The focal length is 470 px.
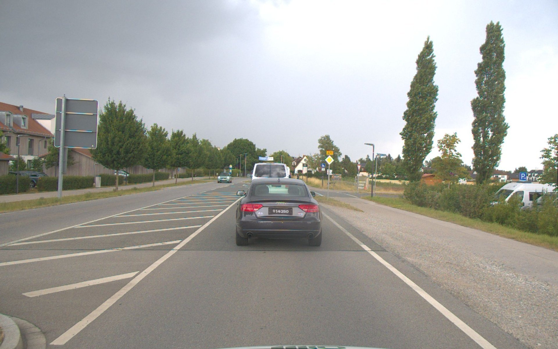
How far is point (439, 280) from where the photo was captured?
6985mm

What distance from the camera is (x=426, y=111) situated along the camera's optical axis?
4815 centimetres

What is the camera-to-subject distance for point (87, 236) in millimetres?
10901

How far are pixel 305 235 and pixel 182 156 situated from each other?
56.4 meters

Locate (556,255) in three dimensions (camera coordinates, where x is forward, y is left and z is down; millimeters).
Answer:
(10821, -6307, 1839)

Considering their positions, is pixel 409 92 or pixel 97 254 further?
pixel 409 92

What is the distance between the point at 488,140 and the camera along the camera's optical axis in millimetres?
47042

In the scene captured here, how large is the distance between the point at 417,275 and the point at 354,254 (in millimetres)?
2007

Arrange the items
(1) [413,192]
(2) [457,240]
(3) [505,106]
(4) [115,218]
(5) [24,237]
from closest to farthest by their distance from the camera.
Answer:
(5) [24,237] < (2) [457,240] < (4) [115,218] < (1) [413,192] < (3) [505,106]

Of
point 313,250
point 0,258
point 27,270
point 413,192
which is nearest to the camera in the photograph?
point 27,270

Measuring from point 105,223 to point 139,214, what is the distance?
2744 mm

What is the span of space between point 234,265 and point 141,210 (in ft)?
39.0

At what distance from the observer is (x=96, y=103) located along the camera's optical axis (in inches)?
1119

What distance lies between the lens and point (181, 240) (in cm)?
1037

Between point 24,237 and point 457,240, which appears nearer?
point 24,237

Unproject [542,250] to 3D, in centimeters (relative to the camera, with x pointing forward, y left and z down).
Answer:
(1145, -632, 184)

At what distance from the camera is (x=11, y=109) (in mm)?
69709

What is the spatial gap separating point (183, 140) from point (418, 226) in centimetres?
5216

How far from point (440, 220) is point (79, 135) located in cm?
2127

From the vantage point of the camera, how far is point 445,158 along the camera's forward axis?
3398 cm

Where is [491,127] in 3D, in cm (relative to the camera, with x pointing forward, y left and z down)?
(4721, -2092, -426)

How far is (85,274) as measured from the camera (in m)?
6.96

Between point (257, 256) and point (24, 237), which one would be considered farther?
point (24, 237)
